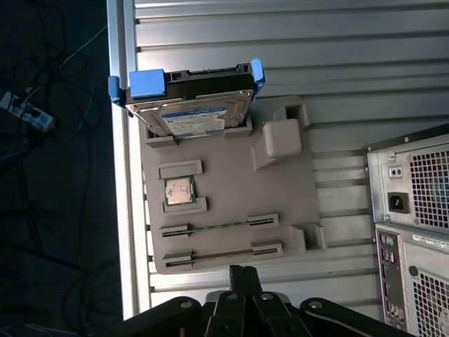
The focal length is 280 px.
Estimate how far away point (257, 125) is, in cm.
36.3
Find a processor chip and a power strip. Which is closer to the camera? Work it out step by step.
Processor chip: pixel (179, 187), depth ≈ 34.7 cm
Power strip: pixel (39, 119), depth ≈ 114.3 cm
Comparison: 34.7 < 114.3
Closer: processor chip
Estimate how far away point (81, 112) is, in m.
1.168
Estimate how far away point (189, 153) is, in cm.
35.7
